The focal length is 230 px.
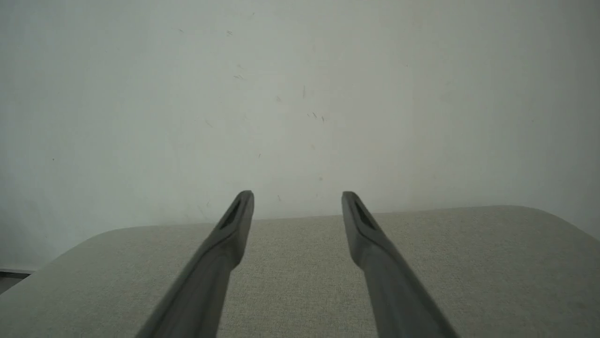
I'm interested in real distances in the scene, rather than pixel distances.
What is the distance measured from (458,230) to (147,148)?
2.558 feet

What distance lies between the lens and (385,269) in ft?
0.227

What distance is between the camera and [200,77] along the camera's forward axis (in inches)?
22.16

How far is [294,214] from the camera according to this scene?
0.654 metres

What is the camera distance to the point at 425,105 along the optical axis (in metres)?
0.493

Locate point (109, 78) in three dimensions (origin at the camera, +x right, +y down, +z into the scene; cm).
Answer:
(-51.6, -24.2, 61.2)

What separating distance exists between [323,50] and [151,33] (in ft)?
1.384

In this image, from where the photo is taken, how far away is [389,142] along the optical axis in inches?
21.08

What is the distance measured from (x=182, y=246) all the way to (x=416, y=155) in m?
0.539

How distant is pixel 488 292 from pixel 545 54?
473 millimetres

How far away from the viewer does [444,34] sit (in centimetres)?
44.1

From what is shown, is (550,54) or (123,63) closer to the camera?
(550,54)

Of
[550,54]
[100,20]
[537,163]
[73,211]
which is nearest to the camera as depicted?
[550,54]

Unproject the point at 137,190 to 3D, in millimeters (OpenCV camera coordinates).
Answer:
(-519, 75, 737)

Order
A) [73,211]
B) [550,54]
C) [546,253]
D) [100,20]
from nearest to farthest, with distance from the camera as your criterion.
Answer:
1. [546,253]
2. [550,54]
3. [100,20]
4. [73,211]

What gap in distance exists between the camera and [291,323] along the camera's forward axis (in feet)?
0.839

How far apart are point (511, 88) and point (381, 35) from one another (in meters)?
0.284

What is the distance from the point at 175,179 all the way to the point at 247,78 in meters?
0.379

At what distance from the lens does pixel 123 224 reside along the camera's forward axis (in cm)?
80.8

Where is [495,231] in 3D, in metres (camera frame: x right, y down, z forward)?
(0.314, 0.102, 0.360)

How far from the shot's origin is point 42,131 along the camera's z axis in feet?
2.394

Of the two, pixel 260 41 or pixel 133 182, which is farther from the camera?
pixel 133 182

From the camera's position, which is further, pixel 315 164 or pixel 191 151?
pixel 191 151
